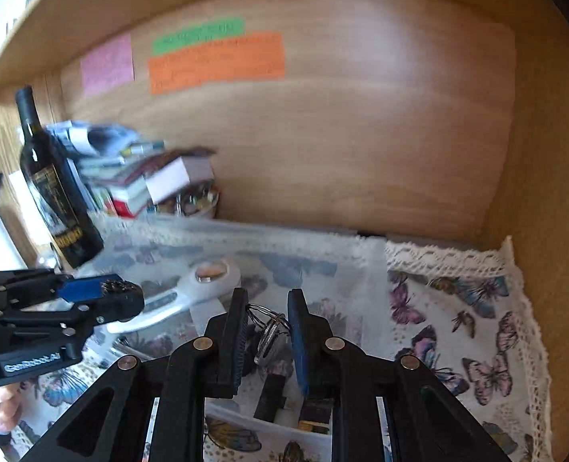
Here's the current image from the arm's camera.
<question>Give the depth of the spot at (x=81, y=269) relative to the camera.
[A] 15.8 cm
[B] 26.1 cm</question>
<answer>[B] 26.1 cm</answer>
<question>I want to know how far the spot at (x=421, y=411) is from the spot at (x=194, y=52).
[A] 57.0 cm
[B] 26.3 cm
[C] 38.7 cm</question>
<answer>[C] 38.7 cm</answer>
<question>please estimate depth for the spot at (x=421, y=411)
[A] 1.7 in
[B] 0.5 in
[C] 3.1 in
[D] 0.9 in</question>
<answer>[A] 1.7 in</answer>
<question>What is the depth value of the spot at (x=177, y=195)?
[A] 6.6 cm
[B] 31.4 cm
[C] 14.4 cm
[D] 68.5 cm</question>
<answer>[B] 31.4 cm</answer>
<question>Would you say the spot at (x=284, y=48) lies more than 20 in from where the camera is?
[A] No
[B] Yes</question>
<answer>[A] No</answer>
